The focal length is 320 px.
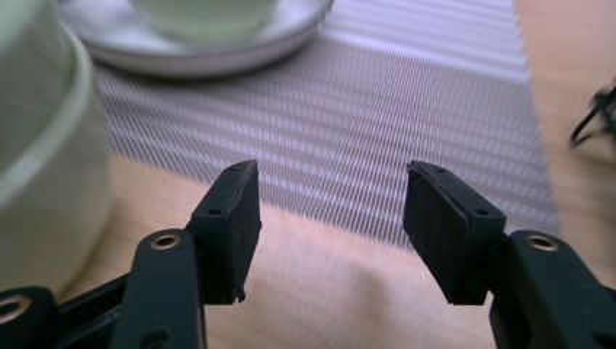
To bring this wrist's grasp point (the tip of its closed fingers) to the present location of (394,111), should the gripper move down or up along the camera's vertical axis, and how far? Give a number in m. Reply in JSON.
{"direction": "up", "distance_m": 0.043}

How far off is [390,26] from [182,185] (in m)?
0.202

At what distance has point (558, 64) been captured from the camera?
0.751 ft

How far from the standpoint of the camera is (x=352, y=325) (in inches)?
4.28

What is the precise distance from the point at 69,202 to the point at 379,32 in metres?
0.229

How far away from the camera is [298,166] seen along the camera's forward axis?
152 millimetres

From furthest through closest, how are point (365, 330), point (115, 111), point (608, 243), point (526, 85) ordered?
point (526, 85) > point (115, 111) > point (608, 243) > point (365, 330)

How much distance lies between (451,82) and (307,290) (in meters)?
0.165

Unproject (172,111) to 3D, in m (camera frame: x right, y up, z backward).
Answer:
(-0.073, 0.035, -0.172)

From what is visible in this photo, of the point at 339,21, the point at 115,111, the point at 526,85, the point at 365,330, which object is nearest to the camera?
the point at 365,330

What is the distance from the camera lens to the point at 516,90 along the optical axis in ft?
0.669

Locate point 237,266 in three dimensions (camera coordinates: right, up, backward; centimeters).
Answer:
(-1.7, -2.2, -7.5)

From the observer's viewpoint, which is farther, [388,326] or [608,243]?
[608,243]

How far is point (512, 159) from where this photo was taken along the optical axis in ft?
0.537

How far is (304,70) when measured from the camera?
20.3 centimetres

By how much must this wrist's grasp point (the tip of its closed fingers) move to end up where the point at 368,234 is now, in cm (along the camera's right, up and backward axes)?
(1.7, -1.8, -1.9)

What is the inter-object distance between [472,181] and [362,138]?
0.189 feet

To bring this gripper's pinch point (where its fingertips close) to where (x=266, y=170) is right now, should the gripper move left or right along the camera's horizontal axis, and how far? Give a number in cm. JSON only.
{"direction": "left", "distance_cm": 2.8}

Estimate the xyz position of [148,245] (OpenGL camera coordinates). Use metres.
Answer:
(-0.033, -0.015, -0.065)

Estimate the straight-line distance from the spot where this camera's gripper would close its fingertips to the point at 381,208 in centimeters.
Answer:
3.7

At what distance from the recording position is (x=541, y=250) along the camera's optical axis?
63 millimetres

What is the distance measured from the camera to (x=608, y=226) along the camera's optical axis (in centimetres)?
14.1

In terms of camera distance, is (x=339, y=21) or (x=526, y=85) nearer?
(x=526, y=85)

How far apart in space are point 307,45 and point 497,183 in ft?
0.491

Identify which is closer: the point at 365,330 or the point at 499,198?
the point at 365,330

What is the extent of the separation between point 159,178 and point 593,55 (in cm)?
31.5

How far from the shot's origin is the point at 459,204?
7.5cm
